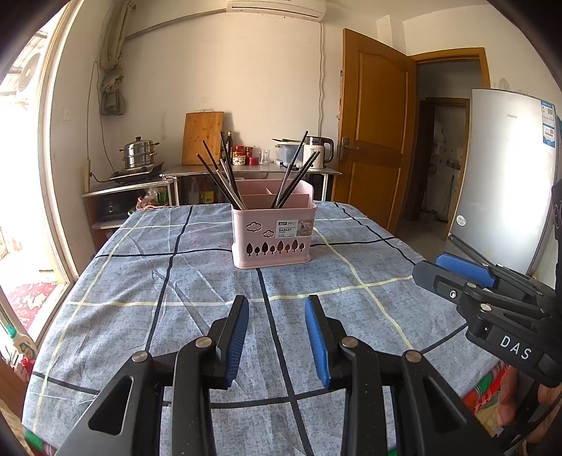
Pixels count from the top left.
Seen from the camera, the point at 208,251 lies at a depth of 16.6 inches.
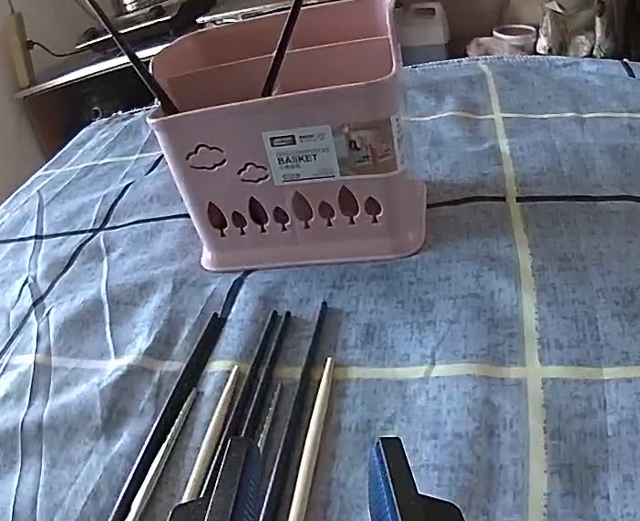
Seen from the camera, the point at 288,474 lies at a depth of 8.8 inches.
